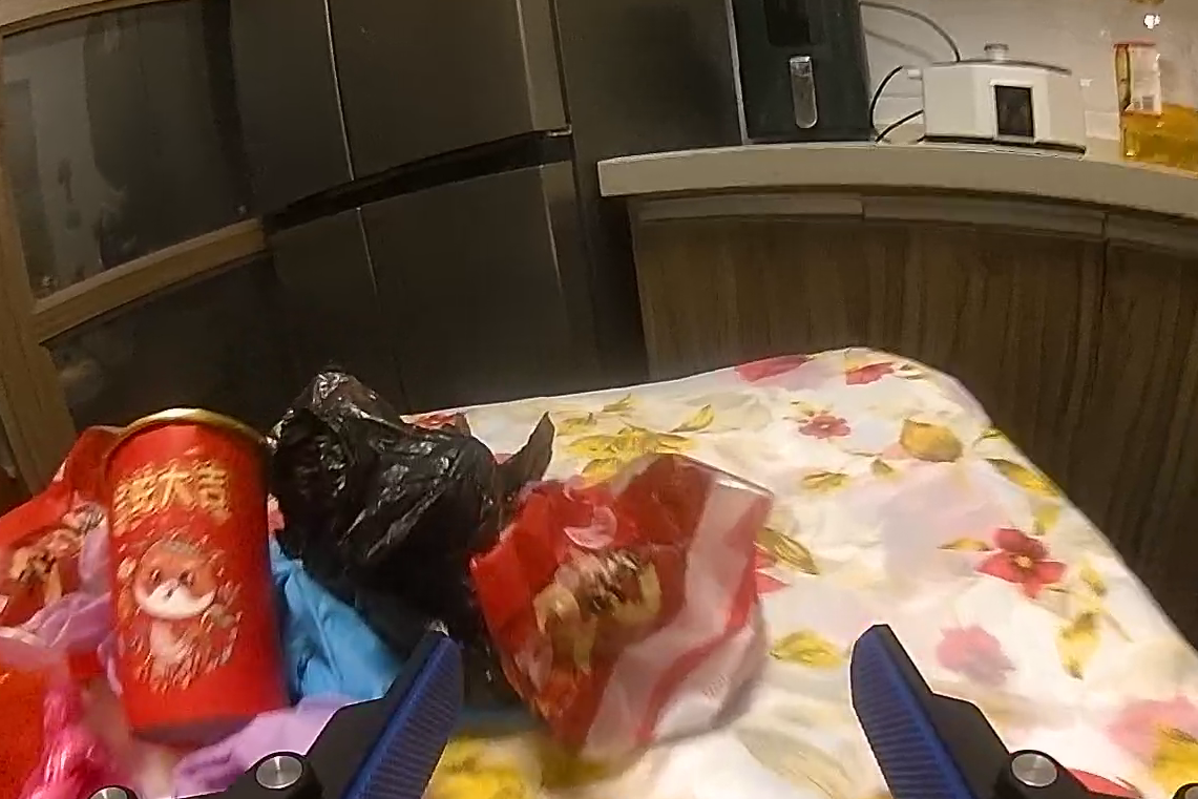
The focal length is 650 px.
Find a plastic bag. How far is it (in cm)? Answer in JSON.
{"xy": [617, 595], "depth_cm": 15.2}
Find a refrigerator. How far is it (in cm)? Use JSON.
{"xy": [478, 2], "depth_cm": 61.7}
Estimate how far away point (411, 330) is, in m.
0.94
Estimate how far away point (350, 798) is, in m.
0.07
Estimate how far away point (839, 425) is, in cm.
37.9
